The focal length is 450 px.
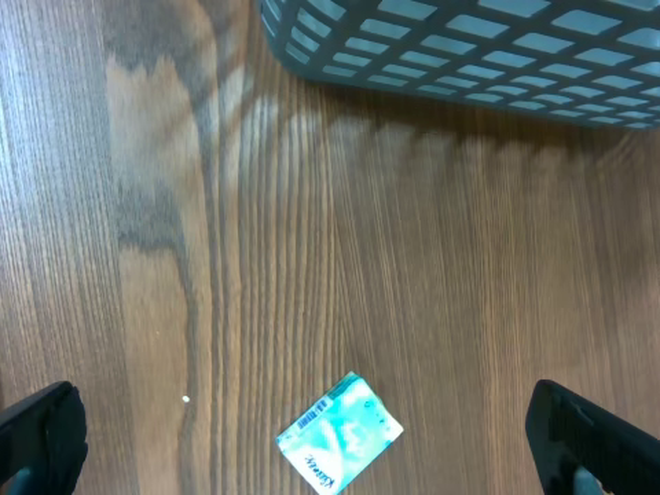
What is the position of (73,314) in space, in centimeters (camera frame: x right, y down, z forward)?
(-16.6, 4.3, 27.9)

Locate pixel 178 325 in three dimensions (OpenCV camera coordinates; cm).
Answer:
(-10.4, 5.3, 29.9)

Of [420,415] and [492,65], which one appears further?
[420,415]

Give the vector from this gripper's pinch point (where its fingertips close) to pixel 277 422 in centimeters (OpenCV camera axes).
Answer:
(-3.2, 9.3, 22.5)

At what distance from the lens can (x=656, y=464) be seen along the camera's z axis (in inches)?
2.52

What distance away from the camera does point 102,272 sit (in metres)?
0.285

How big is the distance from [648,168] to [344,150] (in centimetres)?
30.4

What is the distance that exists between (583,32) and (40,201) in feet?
1.018

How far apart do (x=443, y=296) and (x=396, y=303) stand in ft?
0.135

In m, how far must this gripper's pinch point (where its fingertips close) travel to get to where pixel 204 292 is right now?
0.225

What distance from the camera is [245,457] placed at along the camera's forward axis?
1.025 ft

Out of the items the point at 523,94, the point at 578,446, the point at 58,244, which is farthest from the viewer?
the point at 523,94

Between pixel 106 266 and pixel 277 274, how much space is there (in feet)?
0.376

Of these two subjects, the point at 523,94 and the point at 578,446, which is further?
the point at 523,94

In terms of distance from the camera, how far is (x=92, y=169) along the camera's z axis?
284 millimetres

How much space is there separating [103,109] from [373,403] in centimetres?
27.1

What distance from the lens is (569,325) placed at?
0.402m

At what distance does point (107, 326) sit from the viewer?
11.24 inches

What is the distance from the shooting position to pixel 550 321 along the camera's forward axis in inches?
15.57

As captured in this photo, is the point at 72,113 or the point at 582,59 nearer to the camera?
the point at 582,59

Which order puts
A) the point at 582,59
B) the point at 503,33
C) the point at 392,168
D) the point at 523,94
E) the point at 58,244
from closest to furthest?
the point at 503,33 → the point at 582,59 → the point at 58,244 → the point at 523,94 → the point at 392,168

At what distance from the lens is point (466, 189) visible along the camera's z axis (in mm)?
371

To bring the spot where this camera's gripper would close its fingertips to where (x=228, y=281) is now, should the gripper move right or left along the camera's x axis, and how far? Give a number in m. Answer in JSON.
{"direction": "left", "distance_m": 0.065}

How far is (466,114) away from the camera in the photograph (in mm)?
372

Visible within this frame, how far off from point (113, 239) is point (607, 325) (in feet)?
1.380

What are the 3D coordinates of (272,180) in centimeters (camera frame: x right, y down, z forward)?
(-4.1, -4.8, 32.1)

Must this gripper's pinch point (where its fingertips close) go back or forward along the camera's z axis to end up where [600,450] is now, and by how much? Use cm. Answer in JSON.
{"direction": "back", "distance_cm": 2.1}
